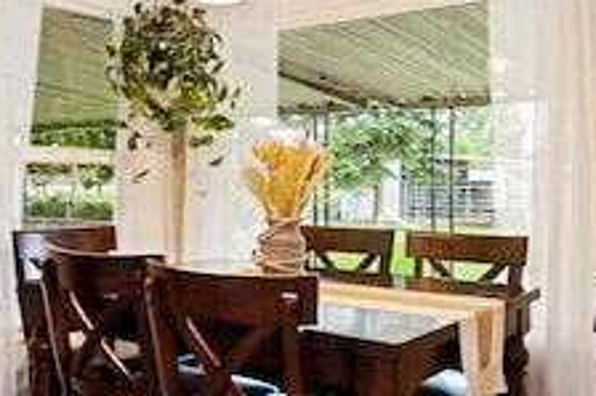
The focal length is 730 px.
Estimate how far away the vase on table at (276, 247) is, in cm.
229.3
